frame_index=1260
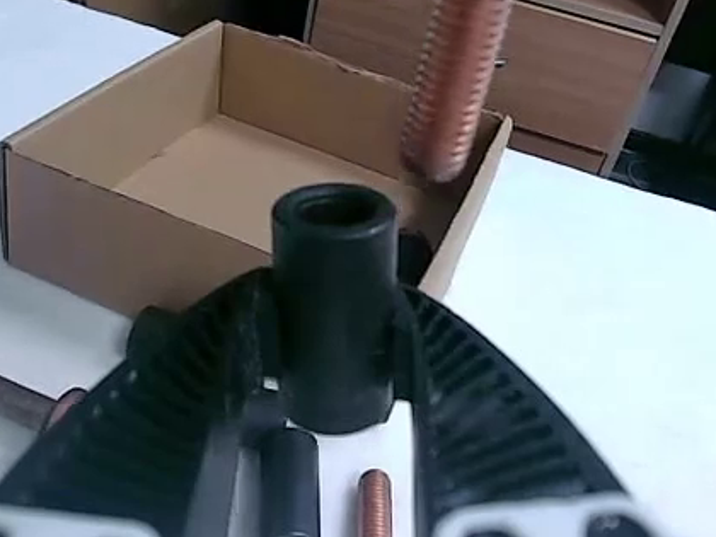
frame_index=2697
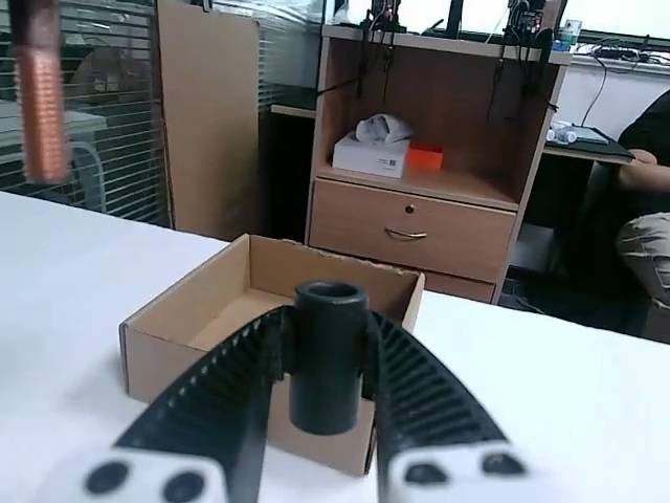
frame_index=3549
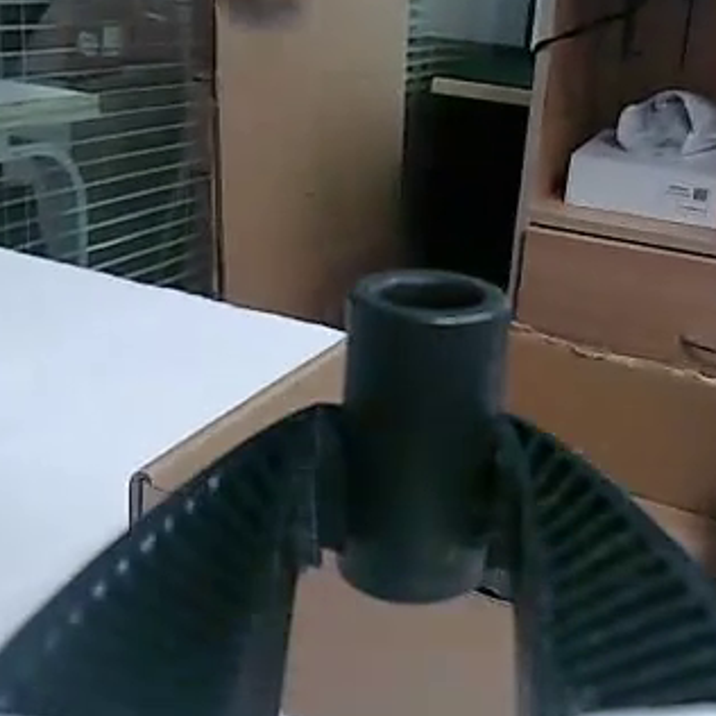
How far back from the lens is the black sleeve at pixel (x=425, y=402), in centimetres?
11.7
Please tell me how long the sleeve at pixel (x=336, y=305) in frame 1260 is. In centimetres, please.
4.2
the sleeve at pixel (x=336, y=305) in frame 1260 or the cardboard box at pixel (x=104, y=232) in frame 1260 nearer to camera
sleeve
